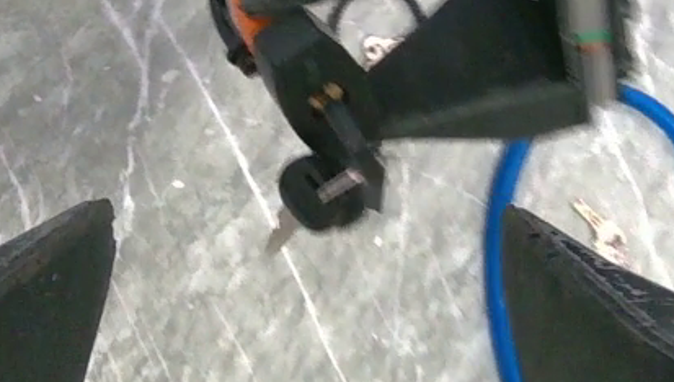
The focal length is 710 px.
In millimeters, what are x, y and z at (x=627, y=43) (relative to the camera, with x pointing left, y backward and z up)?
(-83, -199, 42)

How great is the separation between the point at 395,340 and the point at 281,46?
22.9 centimetres

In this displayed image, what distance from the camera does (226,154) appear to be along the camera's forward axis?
0.35 meters

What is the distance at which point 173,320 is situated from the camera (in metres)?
0.33

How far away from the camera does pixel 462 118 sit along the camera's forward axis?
0.21 metres

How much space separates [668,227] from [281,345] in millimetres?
268

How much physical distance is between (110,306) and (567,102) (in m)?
0.22

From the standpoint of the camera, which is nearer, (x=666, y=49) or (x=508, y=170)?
(x=508, y=170)

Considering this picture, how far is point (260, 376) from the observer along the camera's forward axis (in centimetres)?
34.1

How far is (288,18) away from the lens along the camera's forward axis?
18.0 cm

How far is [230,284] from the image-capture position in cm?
34.3

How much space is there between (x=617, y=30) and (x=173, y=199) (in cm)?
22.0

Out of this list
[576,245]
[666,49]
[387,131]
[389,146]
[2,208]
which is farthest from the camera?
[666,49]

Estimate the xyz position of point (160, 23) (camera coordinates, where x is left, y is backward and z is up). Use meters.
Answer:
(0.089, -0.350, 0.085)

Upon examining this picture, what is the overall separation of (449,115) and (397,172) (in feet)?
0.59

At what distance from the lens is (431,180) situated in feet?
1.29

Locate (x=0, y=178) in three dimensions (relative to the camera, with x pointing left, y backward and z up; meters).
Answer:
(0.149, -0.311, 0.006)

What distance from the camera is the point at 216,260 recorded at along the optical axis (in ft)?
1.12

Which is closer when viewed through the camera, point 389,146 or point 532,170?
point 389,146

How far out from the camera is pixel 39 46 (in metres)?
0.33

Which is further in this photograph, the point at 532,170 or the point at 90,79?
the point at 532,170

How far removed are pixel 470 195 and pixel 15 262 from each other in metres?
0.32

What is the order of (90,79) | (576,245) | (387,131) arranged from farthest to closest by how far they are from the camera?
(90,79) > (387,131) > (576,245)
